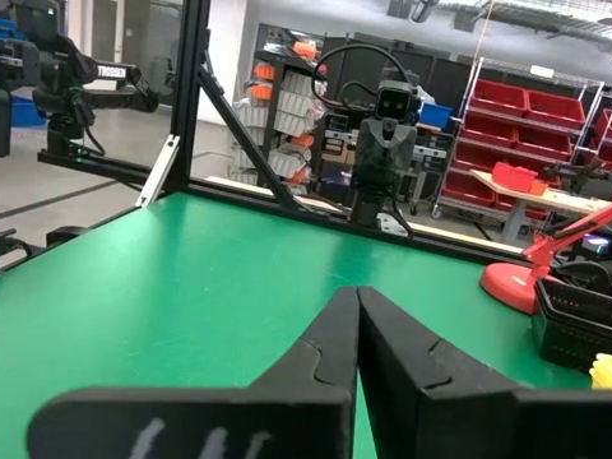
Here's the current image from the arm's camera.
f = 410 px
Q1. i need the depth for the spot at pixel <166, 279>
Tell me briefly.
A1. About 0.46 m from the camera.

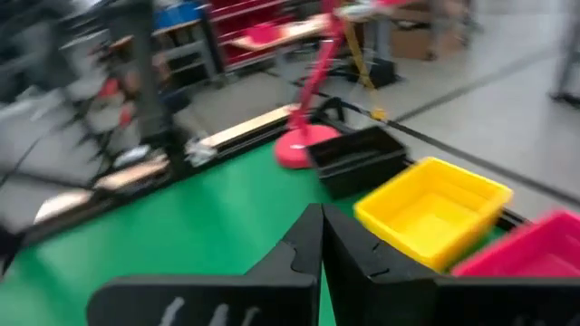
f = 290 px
Q2. i need the depth for the spot at pixel <444, 130>
Tell me briefly.
A2. About 2.01 m from the camera.

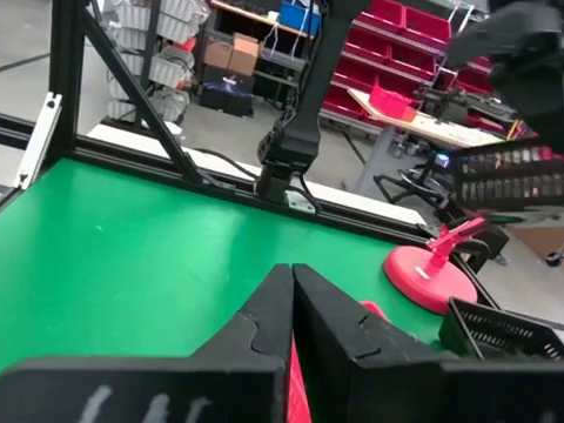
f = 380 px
Q3. i need the depth for the spot at pixel <411, 182>
Tell me briefly.
A3. About 3.20 m from the camera.

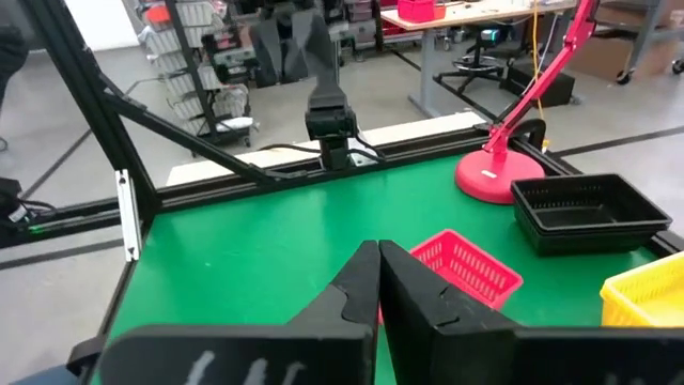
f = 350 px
Q4. i need the depth for the spot at pixel <500, 172>
Tell me briefly.
A4. About 0.58 m from the camera.

